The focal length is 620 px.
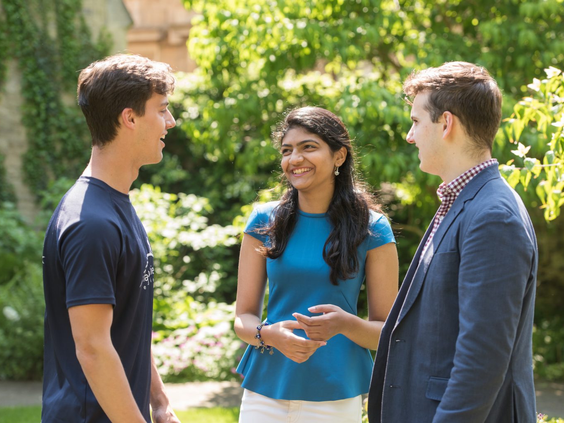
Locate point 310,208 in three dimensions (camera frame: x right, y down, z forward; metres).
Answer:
(0.13, -0.02, 2.82)

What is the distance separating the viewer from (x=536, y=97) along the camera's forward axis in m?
3.76

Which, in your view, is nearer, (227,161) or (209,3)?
(209,3)

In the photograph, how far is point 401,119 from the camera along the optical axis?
5.75 metres

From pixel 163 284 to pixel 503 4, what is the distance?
535cm

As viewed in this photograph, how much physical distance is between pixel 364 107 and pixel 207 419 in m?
3.24

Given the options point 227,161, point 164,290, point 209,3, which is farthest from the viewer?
point 227,161

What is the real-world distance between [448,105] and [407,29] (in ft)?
17.7

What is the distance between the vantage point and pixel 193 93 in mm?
10319

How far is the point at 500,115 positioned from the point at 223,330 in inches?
231

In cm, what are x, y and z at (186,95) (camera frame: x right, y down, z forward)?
(-168, -205, 1088)

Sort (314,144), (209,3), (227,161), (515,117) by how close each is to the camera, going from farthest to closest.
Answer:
(227,161) → (209,3) → (515,117) → (314,144)

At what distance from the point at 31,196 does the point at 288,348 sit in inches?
383

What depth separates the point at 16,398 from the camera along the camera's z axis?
6401 mm

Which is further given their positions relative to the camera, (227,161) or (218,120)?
(227,161)

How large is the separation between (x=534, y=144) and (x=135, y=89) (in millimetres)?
4365

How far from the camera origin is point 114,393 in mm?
1768

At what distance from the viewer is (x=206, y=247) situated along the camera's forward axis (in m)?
9.66

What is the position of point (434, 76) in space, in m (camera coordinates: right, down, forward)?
(0.49, -0.43, 1.96)

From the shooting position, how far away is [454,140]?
1.94 m

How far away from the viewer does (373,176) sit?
619cm

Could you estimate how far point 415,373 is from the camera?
1.92 metres

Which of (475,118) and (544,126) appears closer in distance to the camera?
(475,118)
